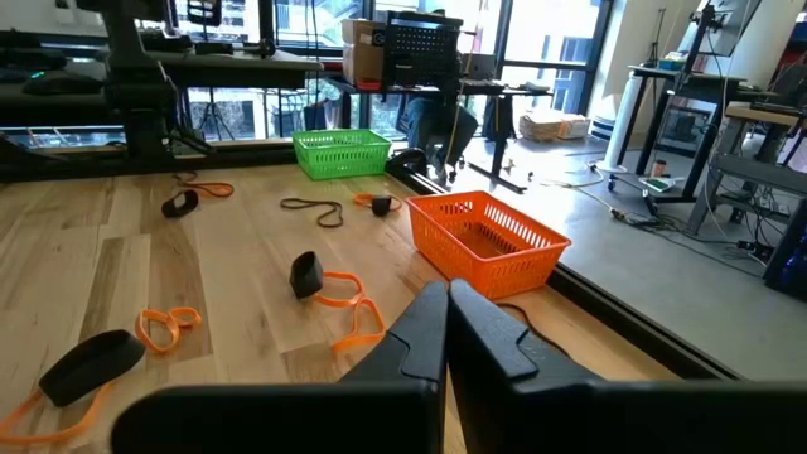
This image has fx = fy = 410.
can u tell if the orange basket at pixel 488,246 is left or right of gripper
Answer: right
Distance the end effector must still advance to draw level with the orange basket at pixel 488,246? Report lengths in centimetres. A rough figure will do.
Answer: 35 centimetres
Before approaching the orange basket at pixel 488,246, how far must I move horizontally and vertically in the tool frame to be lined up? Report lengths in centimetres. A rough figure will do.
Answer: right: 8 centimetres and down: 14 centimetres
